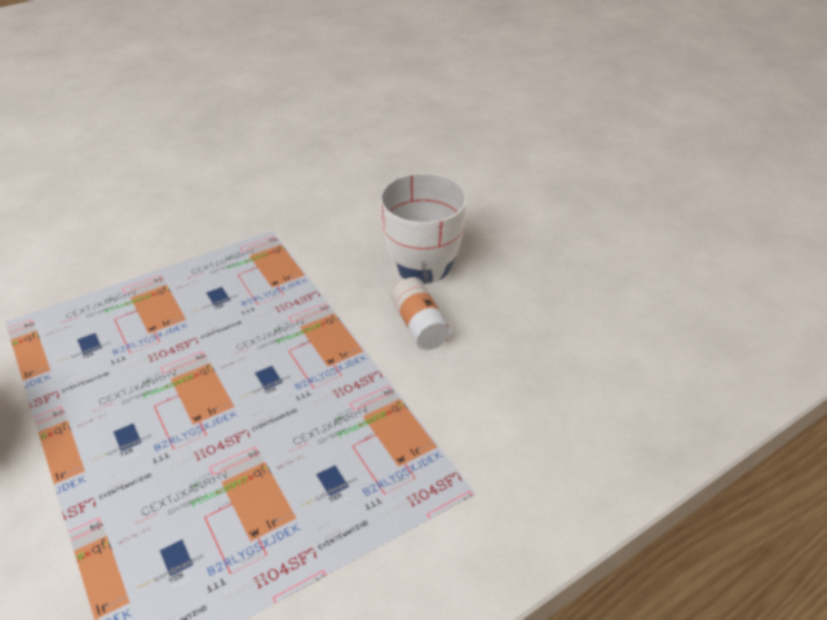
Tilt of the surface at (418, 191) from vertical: 3 degrees
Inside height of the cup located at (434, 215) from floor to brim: 5.7 cm
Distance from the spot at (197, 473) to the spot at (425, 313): 18.0 cm
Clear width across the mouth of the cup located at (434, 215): 6.0 cm
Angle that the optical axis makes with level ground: 43 degrees
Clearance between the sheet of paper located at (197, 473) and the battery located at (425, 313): 3.0 cm
